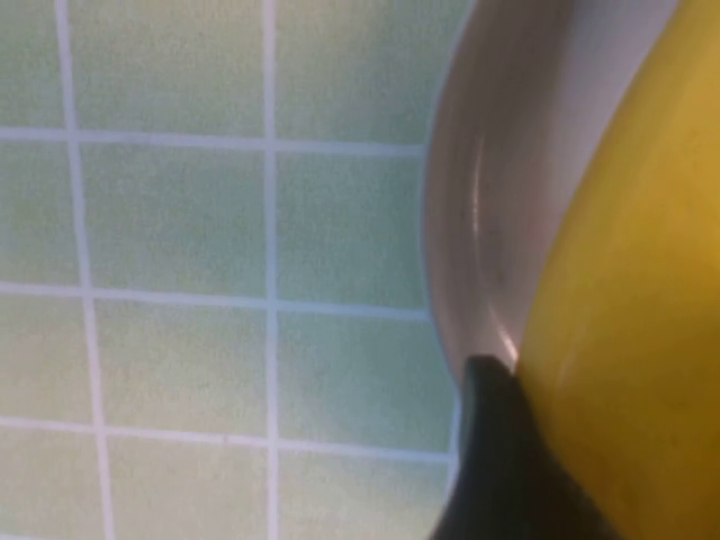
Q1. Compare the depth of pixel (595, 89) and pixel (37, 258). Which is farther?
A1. pixel (37, 258)

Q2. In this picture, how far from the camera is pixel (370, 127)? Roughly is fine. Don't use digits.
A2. one hundred sixty-eight millimetres

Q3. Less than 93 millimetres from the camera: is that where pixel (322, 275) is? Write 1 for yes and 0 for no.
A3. 0

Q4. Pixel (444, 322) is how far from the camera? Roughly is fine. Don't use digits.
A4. one hundred seventy-seven millimetres

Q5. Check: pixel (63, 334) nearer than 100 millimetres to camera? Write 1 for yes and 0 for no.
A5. 0

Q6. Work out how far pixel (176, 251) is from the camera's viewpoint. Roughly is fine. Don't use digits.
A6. one hundred eighty-four millimetres

